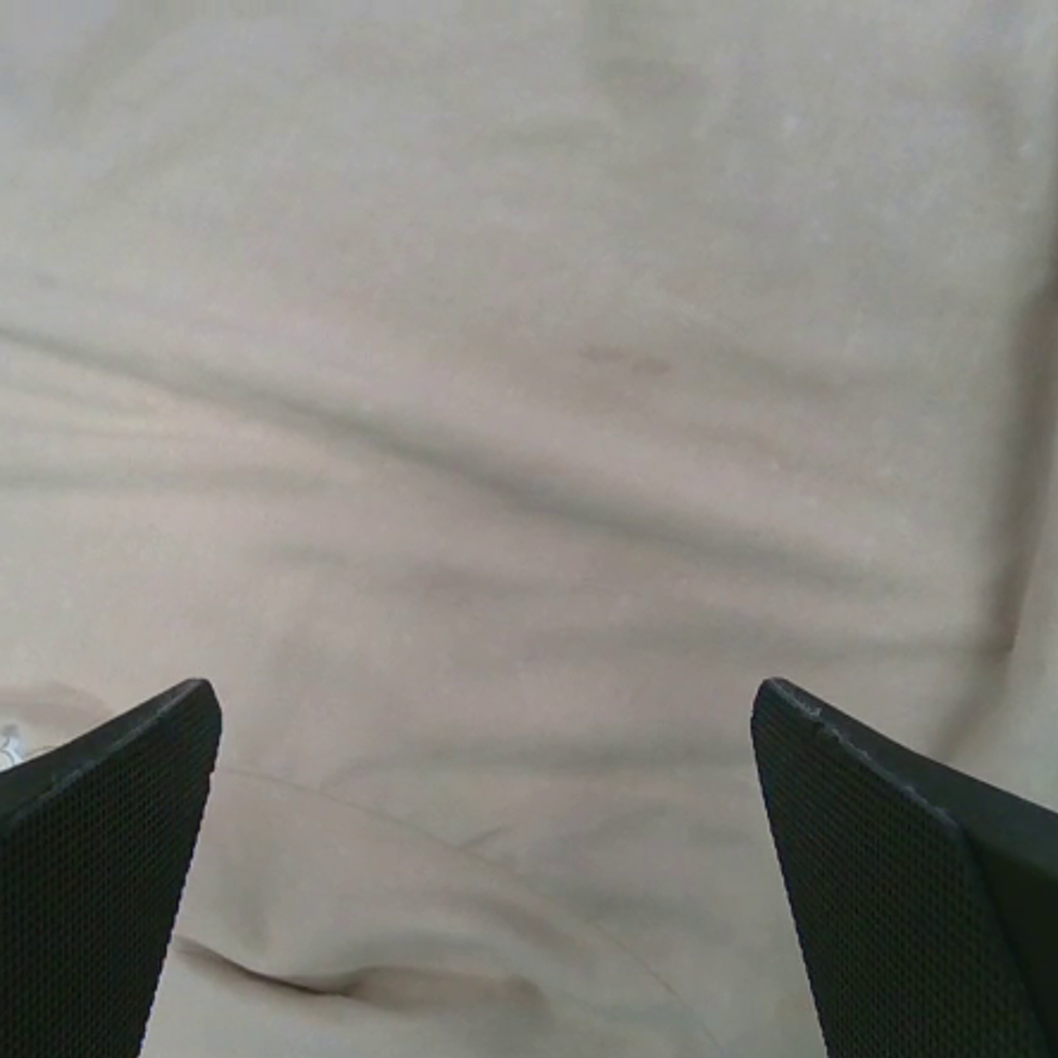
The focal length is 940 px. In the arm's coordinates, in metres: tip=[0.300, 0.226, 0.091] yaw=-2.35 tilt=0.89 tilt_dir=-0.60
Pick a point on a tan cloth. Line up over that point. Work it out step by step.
Tan cloth: pixel (482, 382)
Where the gripper would land: (555, 661)
Offset right in the image ≈ -0.018 m
Offset up in the image ≈ 0.067 m
Image right, in the arm's axes = (cos(yaw), sin(yaw)) = (cos(-2.35), sin(-2.35)) = (-0.703, -0.711)
Image up, in the arm's axes = (-sin(yaw), cos(yaw)) = (0.711, -0.703)
Move = offset right * image right + offset up * image up = -0.018 * (-0.703, -0.711) + 0.067 * (0.711, -0.703) = (0.060, -0.034) m
New position = tip + move = (0.300, 0.226) + (0.060, -0.034) = (0.360, 0.192) m
Distance to move = sqrt(0.060^2 + (-0.034)^2) = 0.069 m
Lined up already (within 0.02 m)? 0.069 >= 0.02, so no
